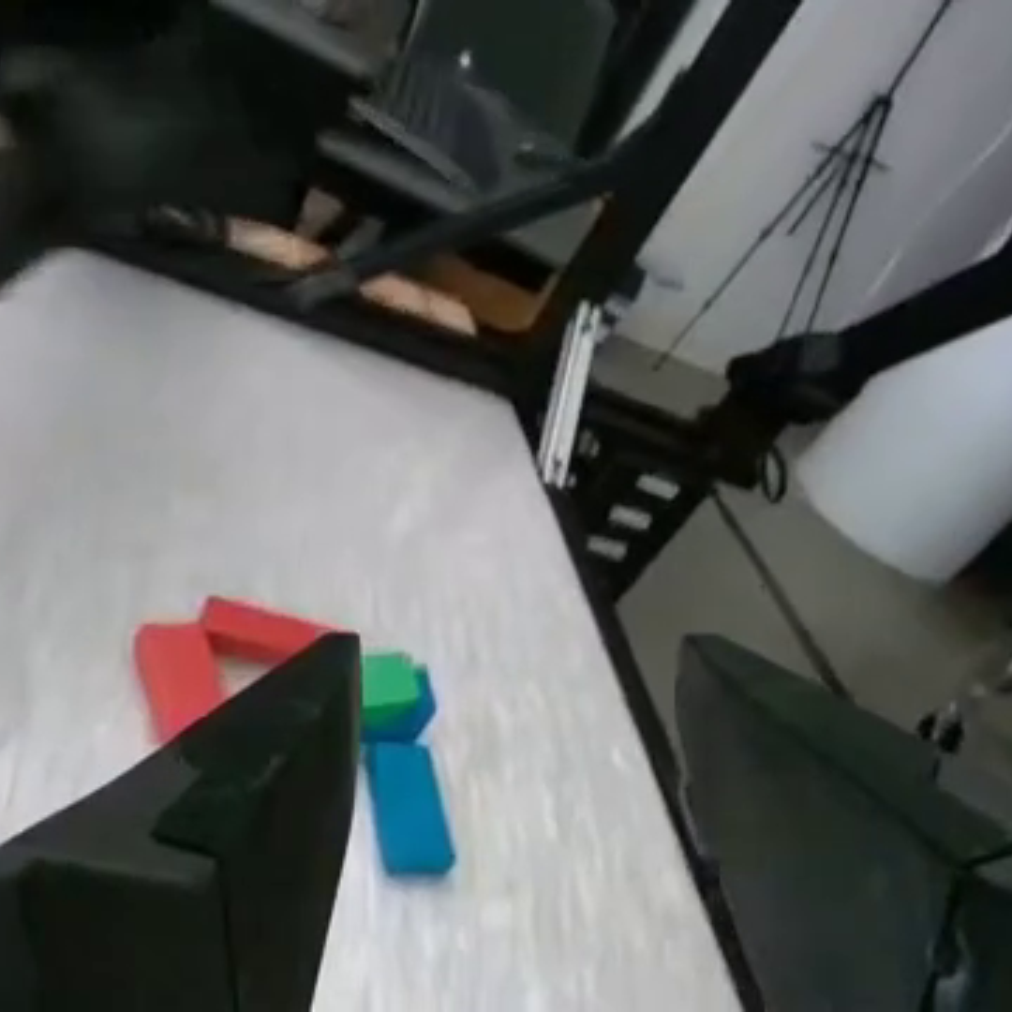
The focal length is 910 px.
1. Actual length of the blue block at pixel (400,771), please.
Around 62 millimetres
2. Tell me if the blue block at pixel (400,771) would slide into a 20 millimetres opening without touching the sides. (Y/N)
N
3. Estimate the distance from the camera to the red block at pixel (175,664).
Around 404 millimetres
